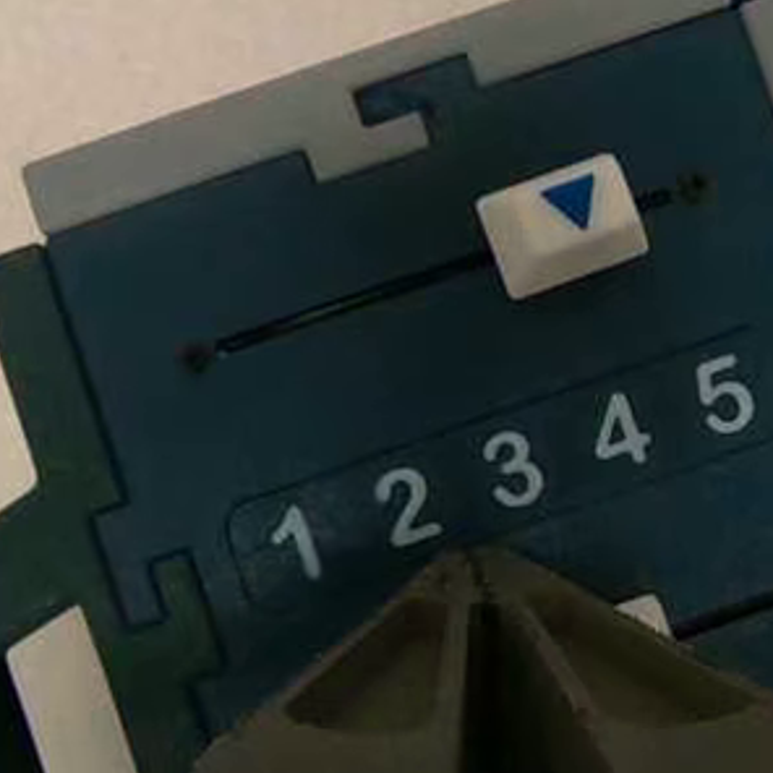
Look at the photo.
To grasp the top slider, the gripper must open about 18 millimetres.
The distance from the camera to the top slider is 136 millimetres.
